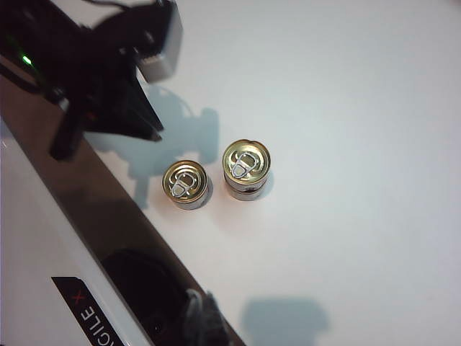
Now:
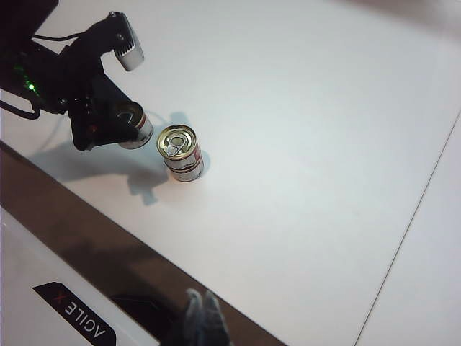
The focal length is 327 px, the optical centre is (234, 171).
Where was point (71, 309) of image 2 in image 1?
[88, 315]
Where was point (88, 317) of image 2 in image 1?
[104, 329]
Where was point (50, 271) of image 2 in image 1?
[73, 263]
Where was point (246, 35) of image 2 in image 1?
[350, 31]
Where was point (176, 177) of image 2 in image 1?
[232, 195]
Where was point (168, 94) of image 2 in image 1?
[241, 84]
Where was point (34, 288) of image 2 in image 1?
[53, 278]
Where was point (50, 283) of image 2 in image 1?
[70, 277]
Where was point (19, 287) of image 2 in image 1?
[36, 271]
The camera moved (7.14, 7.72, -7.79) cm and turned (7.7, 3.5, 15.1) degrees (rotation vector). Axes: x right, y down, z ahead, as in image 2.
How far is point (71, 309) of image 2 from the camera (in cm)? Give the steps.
In image 1: (88, 315)
Lens distortion: small
Without the rotation = (88, 315) rotated by (-7.7, -3.5, -15.1) degrees = (104, 417)
Disparity in y = 417 − 309 = 108 px
Pixels from centre = 417 − 171 = 246 px
Depth = (focal length × move down − pixels from centre × move ahead) ÷ disparity = (327 × 7.72 − 246 × (-7.79)) ÷ 108 = (2524.44 − (-1916.34)) ÷ 108 = 4440.78 ÷ 108 = 41.1 cm
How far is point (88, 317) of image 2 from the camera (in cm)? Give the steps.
In image 1: (104, 329)
Lens distortion: small
Without the rotation = (104, 329) rotated by (-7.7, -3.5, -15.1) degrees = (125, 427)
Disparity in y = 427 − 317 = 110 px
Pixels from centre = 427 − 171 = 256 px
Depth = (focal length × move down − pixels from centre × move ahead) ÷ disparity = (327 × 7.72 − 256 × (-7.79)) ÷ 110 = (2524.44 − (-1994.24)) ÷ 110 = 4518.68 ÷ 110 = 41.1 cm
